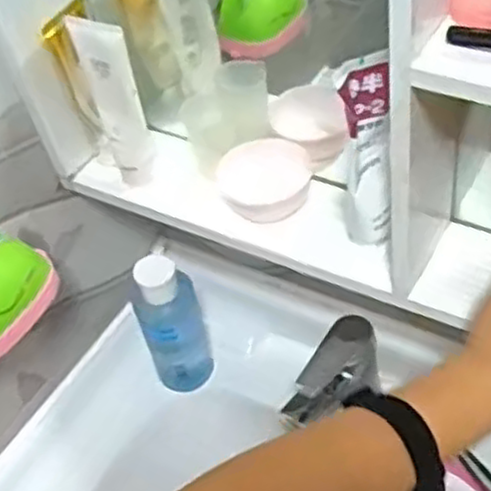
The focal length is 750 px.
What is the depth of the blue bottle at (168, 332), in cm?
84.3
